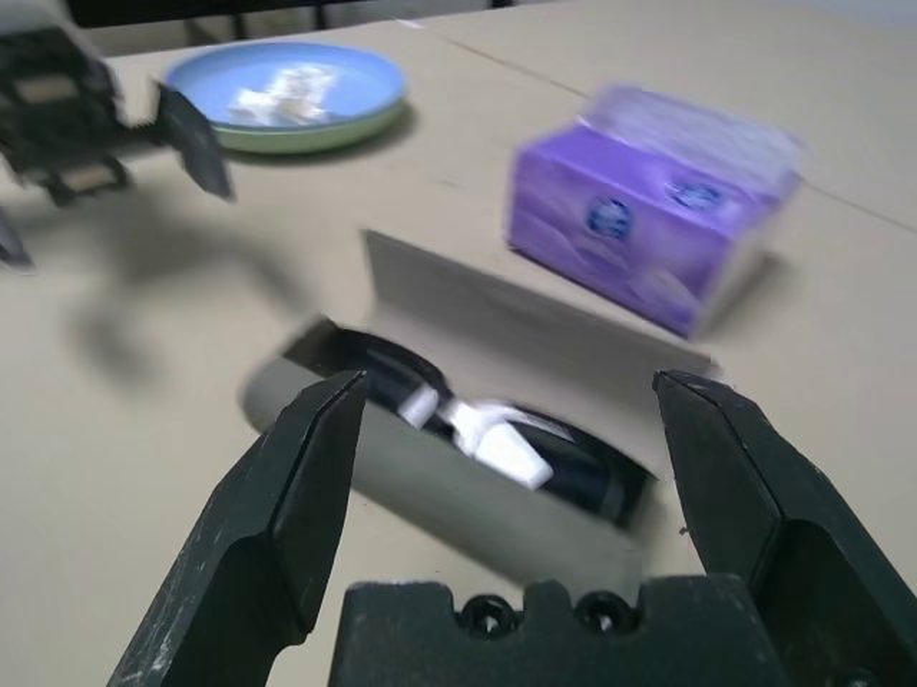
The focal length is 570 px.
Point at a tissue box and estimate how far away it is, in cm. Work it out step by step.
Position in the image: (651, 201)
Edge pixels: (597, 291), (691, 104)
Size in pixels = √((691 - 597)² + (291 - 104)²) = 209 px
Physical size ≈ 10.2 cm
Distance from the camera = focal length · physical size / size in pixels = 570 · 10.2 / 209 = 27.8 cm
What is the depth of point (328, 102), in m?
0.488
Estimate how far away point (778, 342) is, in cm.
28.2
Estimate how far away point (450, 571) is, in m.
0.186
